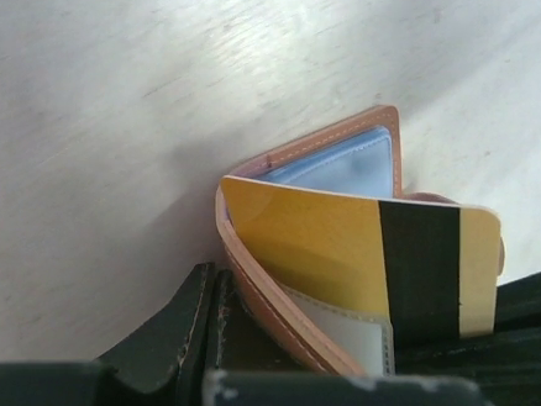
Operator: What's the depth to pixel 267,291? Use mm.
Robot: Close to 97 mm.
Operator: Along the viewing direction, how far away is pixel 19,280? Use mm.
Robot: I'd say 113 mm.
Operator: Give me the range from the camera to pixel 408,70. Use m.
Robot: Roughly 0.182 m.
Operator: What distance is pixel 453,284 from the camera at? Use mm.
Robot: It's about 87 mm away.
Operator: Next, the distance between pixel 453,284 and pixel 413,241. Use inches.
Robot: Roughly 0.4 in.
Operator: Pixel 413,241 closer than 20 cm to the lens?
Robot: Yes.
